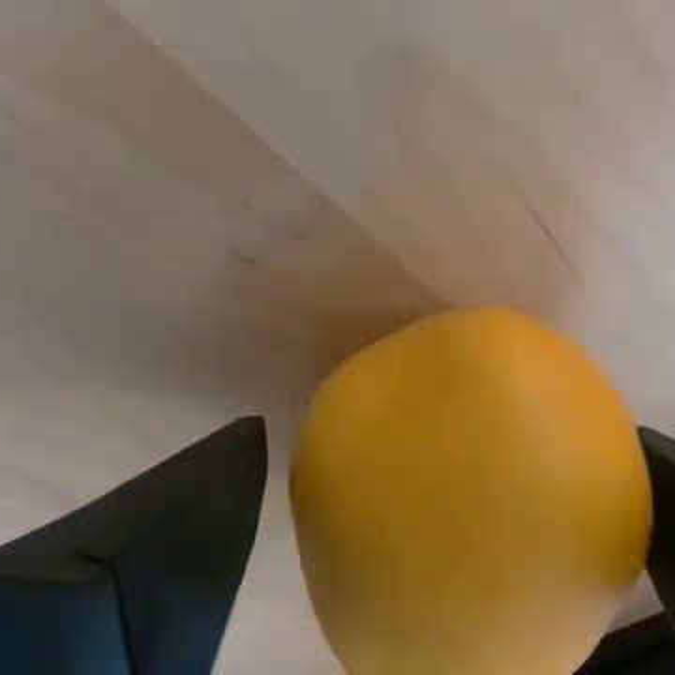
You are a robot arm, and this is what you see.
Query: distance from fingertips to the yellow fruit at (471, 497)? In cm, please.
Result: Roughly 3.1cm
